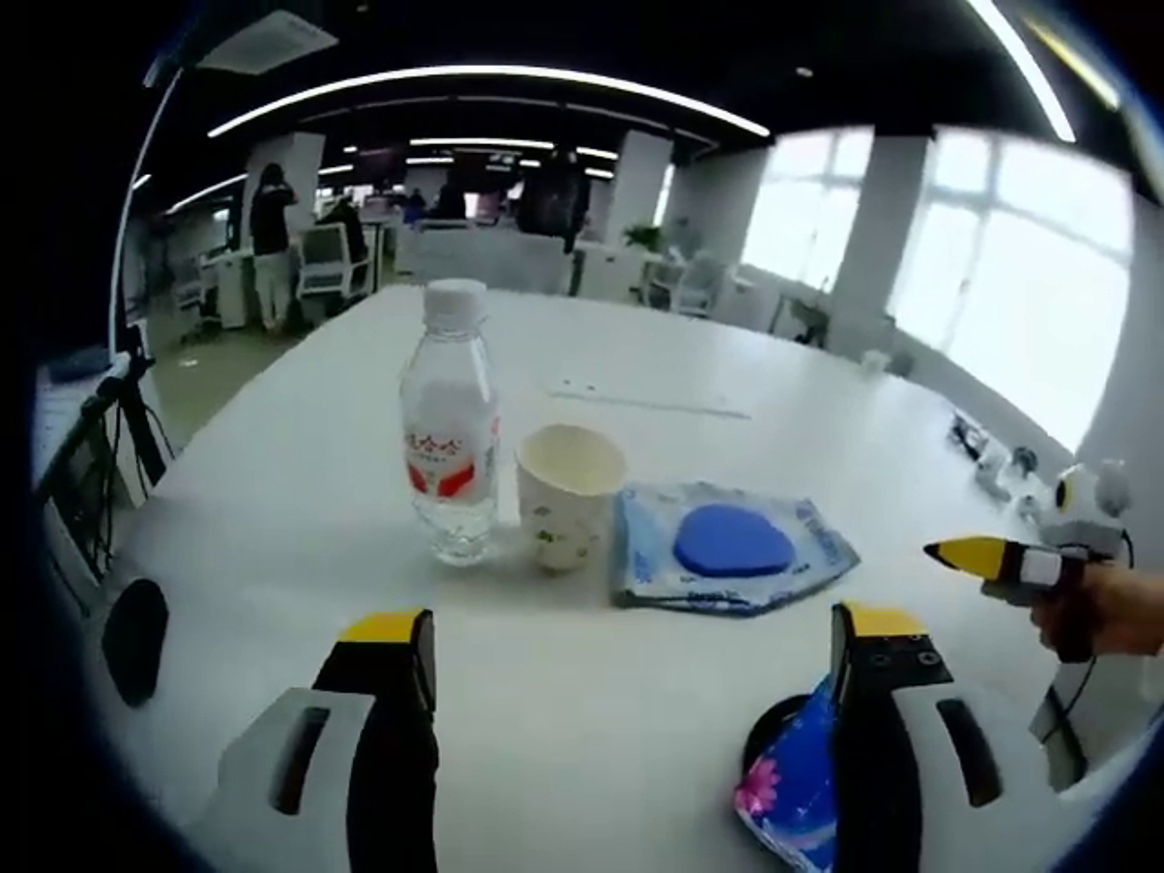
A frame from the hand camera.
(1) In the camera's view, should the gripper head left or right to get from the bottle @ <446, 382> to the blue disc?
A. left B. right
Solution: B. right
(2) With the photo rotated by one half turn, is the bottle @ <446, 382> to the right or left of the blue packet @ <797, 755>?
A. right B. left
Solution: A. right
(3) To hold on to the blue packet @ <797, 755> with a single half-width crop, which side should I cut away, left or right?
A. right B. left
Solution: B. left
